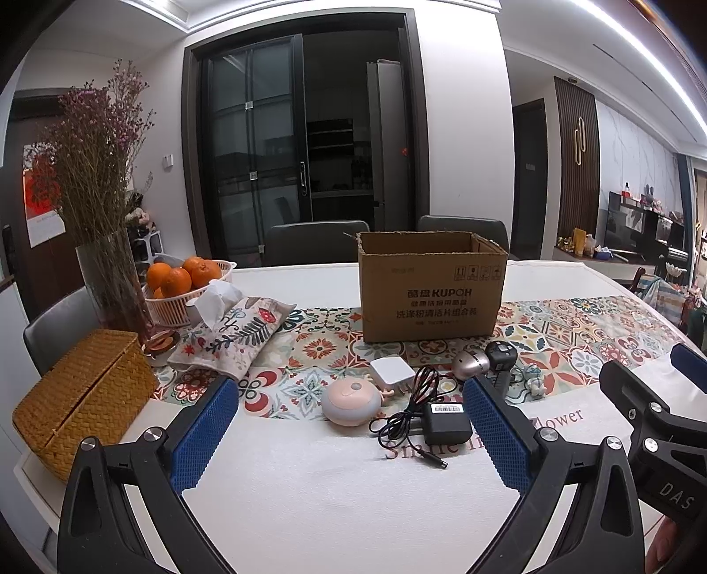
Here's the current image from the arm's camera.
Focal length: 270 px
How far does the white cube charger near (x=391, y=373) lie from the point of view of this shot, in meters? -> 0.336 m
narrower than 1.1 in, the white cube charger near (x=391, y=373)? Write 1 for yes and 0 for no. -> 0
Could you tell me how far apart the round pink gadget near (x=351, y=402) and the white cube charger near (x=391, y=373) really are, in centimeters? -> 7.5 cm
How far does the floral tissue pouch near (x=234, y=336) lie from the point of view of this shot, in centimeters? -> 37.0 cm
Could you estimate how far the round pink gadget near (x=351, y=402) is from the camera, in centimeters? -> 28.5 cm
